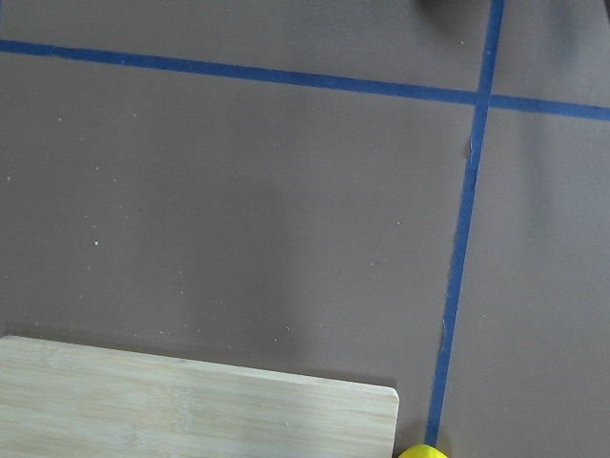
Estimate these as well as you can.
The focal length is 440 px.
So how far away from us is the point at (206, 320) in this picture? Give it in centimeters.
About 36.8 centimeters.
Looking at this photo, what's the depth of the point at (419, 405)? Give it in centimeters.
About 36.3 centimeters.
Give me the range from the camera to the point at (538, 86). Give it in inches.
About 13.6 inches.
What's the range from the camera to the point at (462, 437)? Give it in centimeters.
About 36.3 centimeters.
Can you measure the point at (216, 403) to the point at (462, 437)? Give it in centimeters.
About 20.4 centimeters.
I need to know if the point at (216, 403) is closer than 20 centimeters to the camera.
No.
